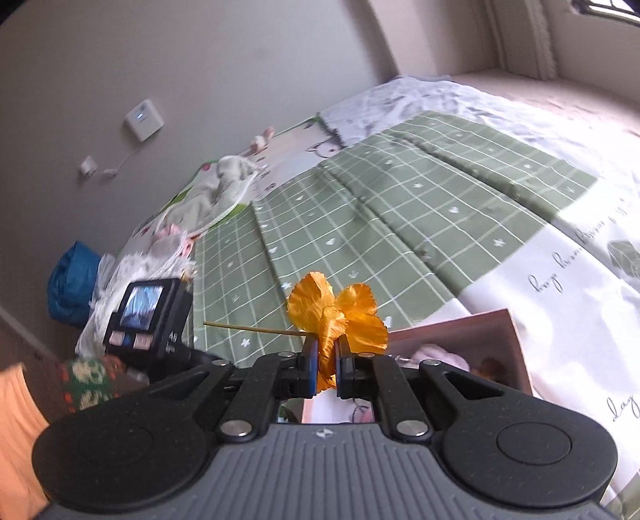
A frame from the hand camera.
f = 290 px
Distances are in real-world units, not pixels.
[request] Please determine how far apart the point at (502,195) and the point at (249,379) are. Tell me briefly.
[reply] roughly 0.464 metres
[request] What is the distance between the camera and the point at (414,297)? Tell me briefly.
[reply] Around 0.354 metres.
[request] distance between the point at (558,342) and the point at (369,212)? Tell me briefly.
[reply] Approximately 0.362 metres.
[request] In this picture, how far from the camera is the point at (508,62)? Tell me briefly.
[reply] The depth is 1.080 metres.
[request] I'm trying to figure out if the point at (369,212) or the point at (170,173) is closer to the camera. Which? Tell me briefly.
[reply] The point at (369,212) is in front.
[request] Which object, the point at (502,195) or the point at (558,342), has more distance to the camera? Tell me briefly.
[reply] I think the point at (502,195).
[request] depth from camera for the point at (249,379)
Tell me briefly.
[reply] About 0.077 metres.
